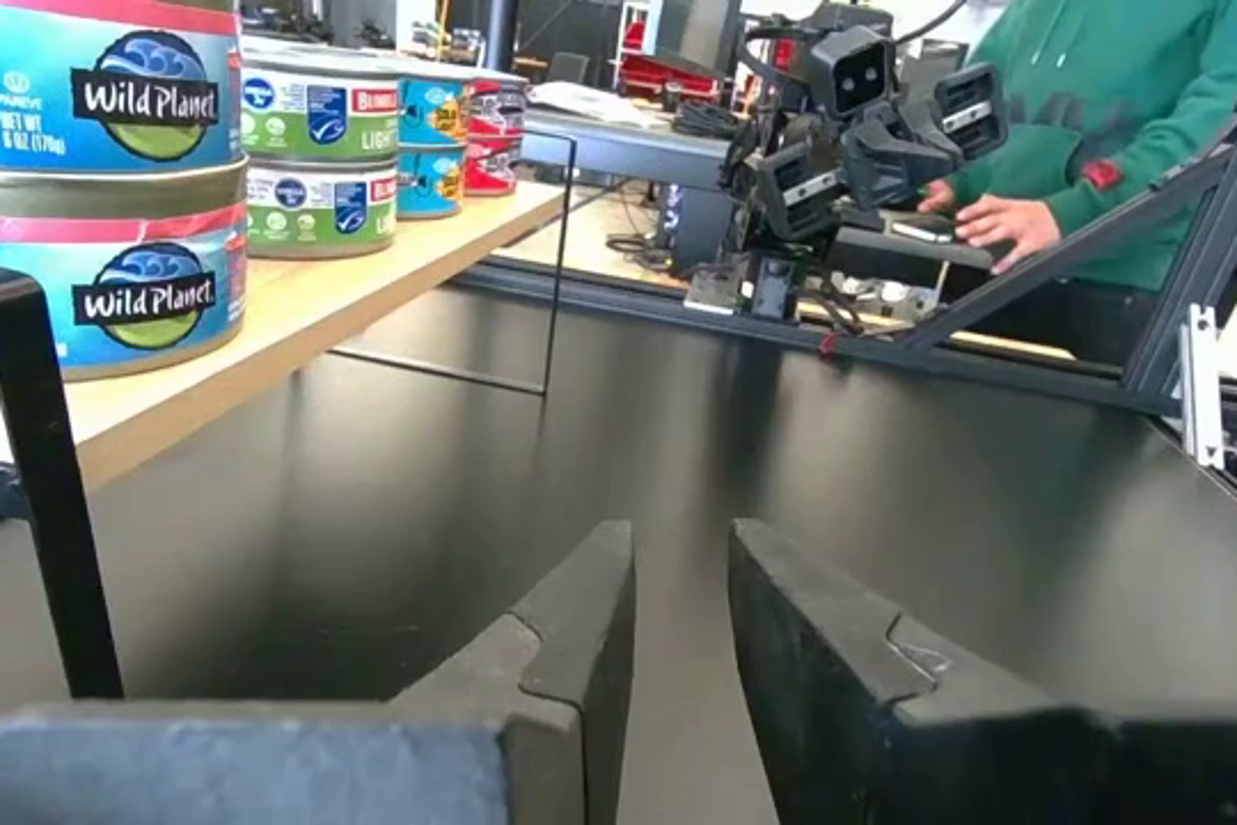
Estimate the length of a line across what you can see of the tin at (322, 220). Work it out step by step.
Real span ≈ 3.3 cm
Edge pixels: (322, 163), (322, 257)
Apparent span = 257 - 163 = 94 px
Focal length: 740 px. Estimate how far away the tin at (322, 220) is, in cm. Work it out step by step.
Depth = focal length * real span / apparent span = 740 * 3.3 / 94 = 26.0 cm
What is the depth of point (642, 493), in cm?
46.4
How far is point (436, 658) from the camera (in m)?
0.318
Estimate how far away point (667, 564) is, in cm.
39.9
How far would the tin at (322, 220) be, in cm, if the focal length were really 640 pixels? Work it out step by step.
Depth = focal length * real span / apparent span = 640 * 3.3 / 94 = 22.5 cm
